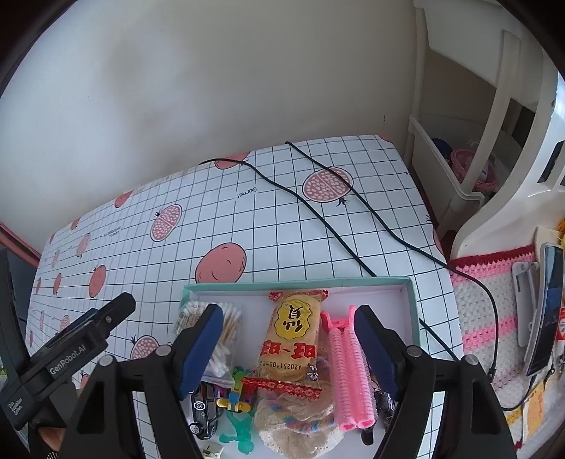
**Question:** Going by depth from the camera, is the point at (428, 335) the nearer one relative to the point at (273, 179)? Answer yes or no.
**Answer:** yes

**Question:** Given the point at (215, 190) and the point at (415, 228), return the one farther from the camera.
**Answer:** point at (215, 190)

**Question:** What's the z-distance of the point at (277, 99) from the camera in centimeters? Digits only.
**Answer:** 32.3

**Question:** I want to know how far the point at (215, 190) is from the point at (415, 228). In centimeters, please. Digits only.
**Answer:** 28.6

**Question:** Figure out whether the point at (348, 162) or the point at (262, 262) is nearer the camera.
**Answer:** point at (262, 262)

